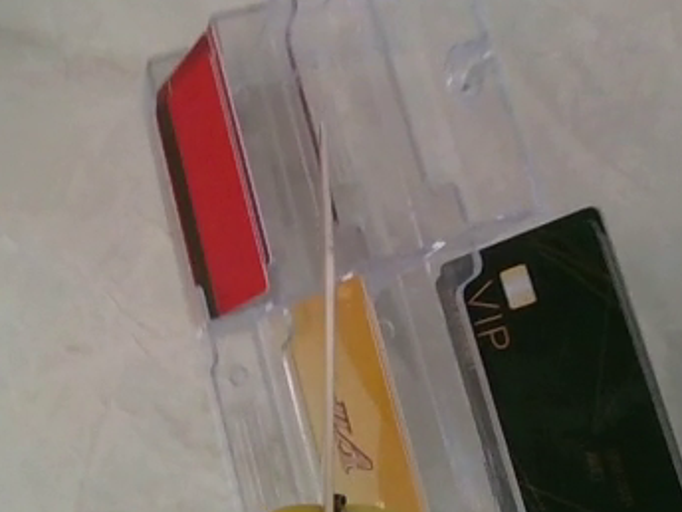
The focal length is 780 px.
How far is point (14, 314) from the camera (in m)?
0.288
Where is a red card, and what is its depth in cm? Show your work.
Location: (217, 187)
Edges: (182, 59), (241, 308)
Size in pixels = √((241 − 182)² + (308 − 59)²) = 256 px
Physical size ≈ 9.2 cm
Depth = focal length × physical size ÷ size in pixels = 780 × 9.2 ÷ 256 = 28.0 cm
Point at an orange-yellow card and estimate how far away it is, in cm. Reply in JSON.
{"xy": [367, 415], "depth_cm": 23.2}
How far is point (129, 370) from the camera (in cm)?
28.8
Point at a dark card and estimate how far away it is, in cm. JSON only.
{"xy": [579, 376], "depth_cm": 20.3}
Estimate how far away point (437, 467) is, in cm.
22.5
